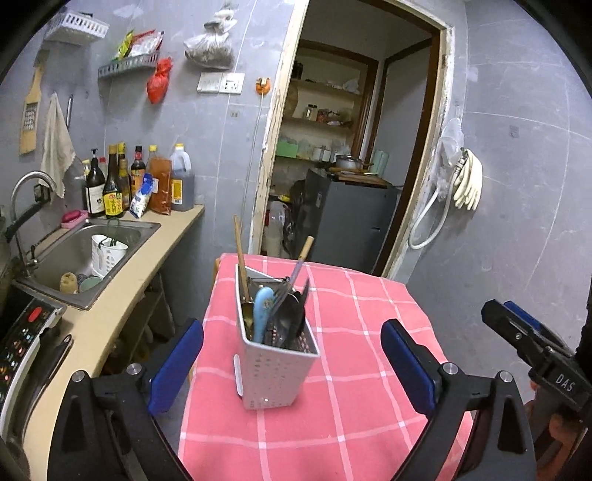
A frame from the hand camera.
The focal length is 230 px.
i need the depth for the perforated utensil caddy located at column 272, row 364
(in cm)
19.2cm
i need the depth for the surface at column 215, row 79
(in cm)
60.3cm
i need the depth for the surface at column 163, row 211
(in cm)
70.9cm
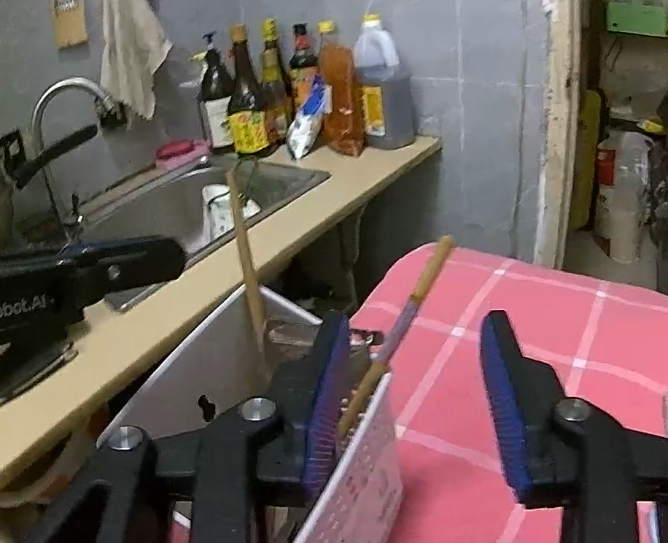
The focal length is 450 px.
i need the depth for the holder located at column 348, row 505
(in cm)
17.7cm
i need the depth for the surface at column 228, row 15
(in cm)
94.5cm
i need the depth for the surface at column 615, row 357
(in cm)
30.6cm
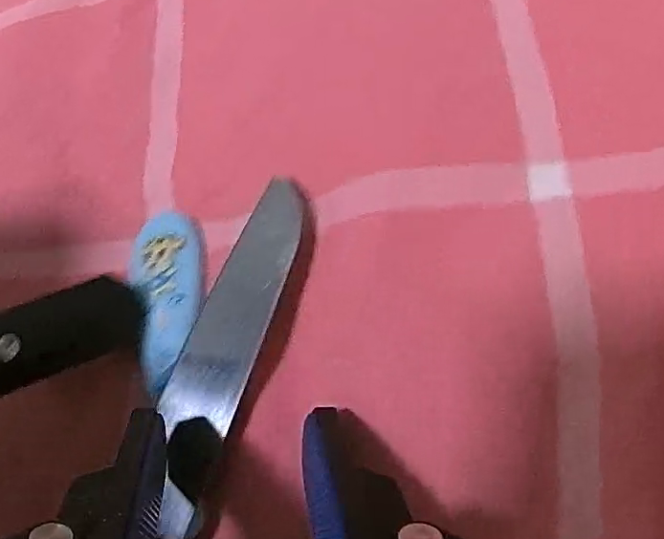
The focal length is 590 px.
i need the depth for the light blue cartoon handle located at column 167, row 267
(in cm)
13.9cm
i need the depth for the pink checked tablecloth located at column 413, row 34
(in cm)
14.2cm
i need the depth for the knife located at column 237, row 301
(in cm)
12.4cm
